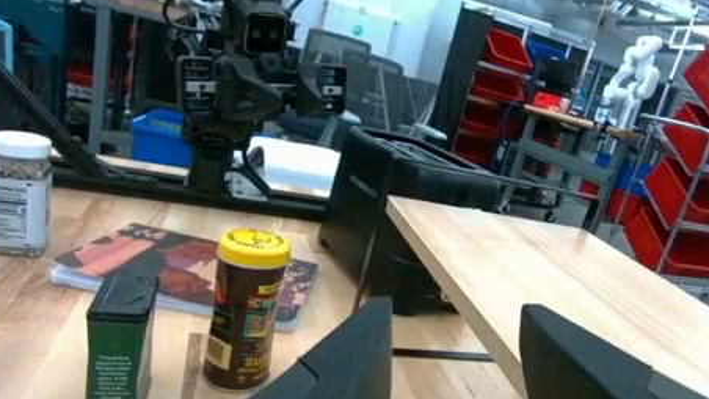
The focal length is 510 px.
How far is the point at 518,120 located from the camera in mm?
4410

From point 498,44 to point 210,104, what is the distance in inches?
169.86

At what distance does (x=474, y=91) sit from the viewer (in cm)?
443.8

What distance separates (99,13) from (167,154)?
0.771 metres

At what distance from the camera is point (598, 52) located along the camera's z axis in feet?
15.280

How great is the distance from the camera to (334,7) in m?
4.252

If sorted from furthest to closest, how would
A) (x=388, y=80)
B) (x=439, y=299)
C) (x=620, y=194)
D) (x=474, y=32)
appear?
(x=474, y=32)
(x=388, y=80)
(x=620, y=194)
(x=439, y=299)

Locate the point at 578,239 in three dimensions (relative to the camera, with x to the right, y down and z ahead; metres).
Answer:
(0.194, 0.034, 0.419)

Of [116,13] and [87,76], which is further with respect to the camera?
[87,76]

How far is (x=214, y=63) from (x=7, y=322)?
29.5 cm

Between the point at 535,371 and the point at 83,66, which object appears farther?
the point at 83,66

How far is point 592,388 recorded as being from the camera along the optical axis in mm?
67

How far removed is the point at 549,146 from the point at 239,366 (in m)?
4.064

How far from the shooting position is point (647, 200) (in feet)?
9.538

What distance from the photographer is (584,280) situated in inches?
12.52

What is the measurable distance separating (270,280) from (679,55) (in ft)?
11.147

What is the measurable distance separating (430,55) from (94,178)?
13.532ft

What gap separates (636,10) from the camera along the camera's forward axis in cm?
447.9

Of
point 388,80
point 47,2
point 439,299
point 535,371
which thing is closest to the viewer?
point 535,371

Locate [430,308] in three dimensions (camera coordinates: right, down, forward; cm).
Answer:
(8.6, 12.2, 55.4)

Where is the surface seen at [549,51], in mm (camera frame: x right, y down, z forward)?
(1786, -1351, 4538)

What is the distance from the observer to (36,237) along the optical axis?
0.505 m

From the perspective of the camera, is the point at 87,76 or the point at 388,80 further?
the point at 388,80
